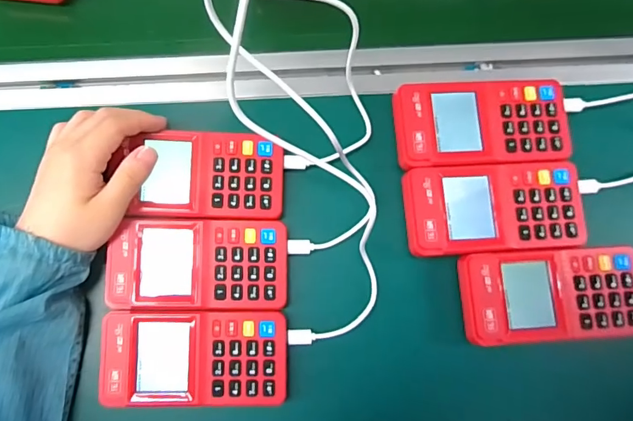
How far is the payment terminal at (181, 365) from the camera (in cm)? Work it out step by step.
Endpoints: (100, 359), (286, 359)
True span ≈ 13.9 cm
Span in the image = 286 − 100 = 186 px
Focal length ≈ 440 px
Depth = focal length × true span / span in the image = 440 × 13.9 / 186 = 32.9 cm
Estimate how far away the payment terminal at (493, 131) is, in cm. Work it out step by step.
Endpoints: (394, 127), (567, 116)
True span ≈ 14.0 cm
Span in the image = √((567 − 394)² + (127 − 116)²) = 173 px
Depth = focal length × true span / span in the image = 440 × 14.0 / 173 = 35.6 cm
